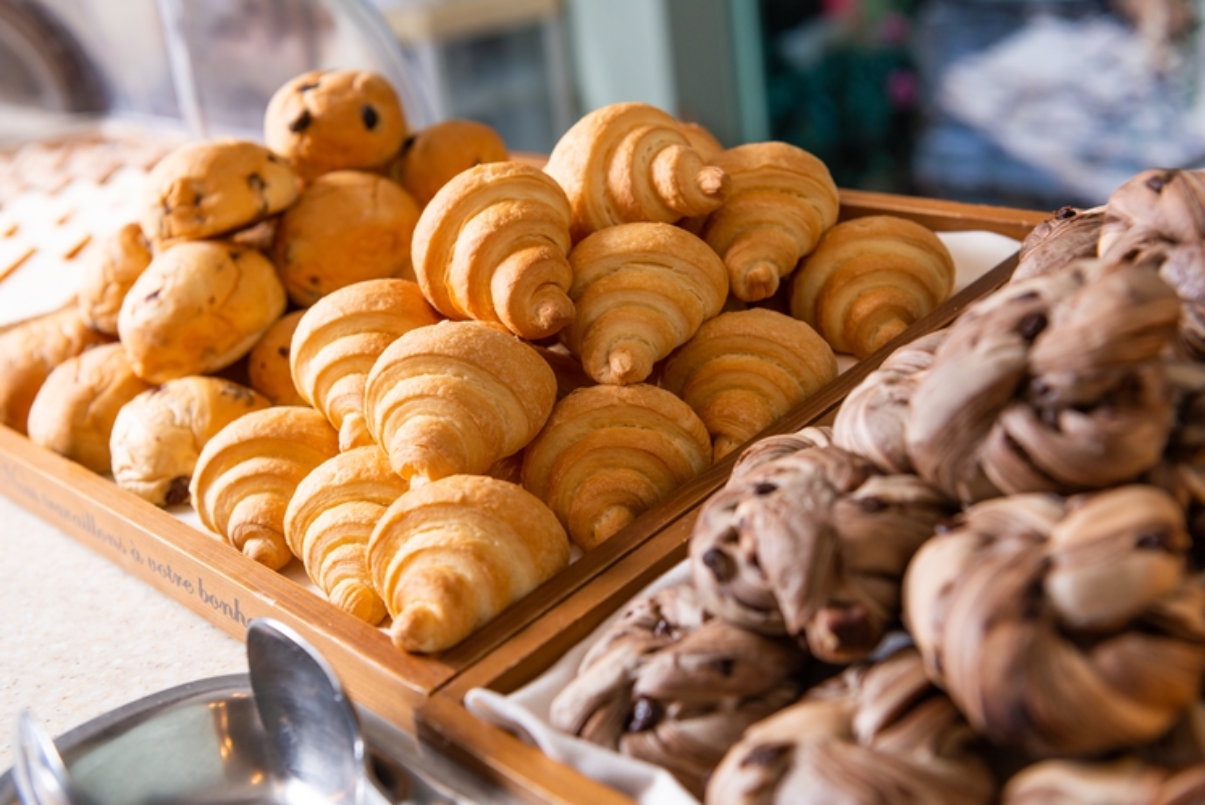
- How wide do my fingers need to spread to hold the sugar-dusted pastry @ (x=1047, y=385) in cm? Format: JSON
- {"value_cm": 9.2}
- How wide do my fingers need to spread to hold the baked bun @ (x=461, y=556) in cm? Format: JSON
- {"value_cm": 6.9}
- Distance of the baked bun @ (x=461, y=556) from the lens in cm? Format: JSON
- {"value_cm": 61.2}
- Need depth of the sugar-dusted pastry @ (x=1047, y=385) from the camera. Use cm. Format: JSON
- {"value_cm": 49.1}
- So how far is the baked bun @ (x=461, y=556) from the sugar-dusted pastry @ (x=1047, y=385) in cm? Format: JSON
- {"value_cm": 23.0}
